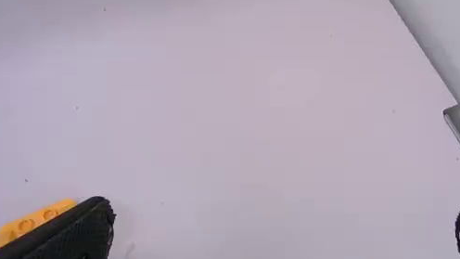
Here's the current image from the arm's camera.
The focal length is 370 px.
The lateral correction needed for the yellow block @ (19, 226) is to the left.
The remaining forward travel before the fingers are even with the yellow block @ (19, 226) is 0.12 metres.
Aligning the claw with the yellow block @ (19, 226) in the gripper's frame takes 0.19 metres to the left and 0.13 metres down.
